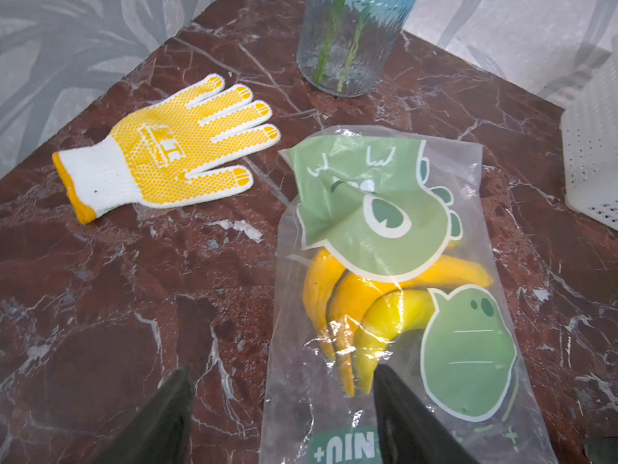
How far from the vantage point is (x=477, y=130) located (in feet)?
1.377

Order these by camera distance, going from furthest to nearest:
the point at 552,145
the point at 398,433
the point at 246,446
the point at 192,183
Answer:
the point at 552,145 > the point at 192,183 > the point at 246,446 > the point at 398,433

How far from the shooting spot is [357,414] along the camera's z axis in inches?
8.53

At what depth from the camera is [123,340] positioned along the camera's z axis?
197 millimetres

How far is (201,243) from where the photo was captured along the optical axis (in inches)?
9.61

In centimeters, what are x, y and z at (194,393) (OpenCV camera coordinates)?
(-8.9, 11.6, 19.8)

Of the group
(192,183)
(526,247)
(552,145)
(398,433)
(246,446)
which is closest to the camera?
(398,433)

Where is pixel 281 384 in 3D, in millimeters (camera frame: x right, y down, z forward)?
(-24, 117, 218)

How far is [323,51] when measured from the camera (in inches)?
13.06

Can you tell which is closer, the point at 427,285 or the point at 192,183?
the point at 427,285

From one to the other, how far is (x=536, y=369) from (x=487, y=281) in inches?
3.60

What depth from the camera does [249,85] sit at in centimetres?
34.1

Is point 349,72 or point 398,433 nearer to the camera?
point 398,433

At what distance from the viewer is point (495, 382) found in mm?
245

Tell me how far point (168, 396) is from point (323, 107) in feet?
1.159

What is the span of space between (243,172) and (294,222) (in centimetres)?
7.5

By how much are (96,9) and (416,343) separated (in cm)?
46.7

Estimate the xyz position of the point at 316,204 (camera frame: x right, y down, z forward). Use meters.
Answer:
(0.005, -0.023, 0.239)

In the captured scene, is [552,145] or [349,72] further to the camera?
[552,145]

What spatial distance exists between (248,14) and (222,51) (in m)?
0.100

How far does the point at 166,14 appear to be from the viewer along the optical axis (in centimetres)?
36.9

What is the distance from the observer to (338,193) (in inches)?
9.33

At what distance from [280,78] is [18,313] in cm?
36.3
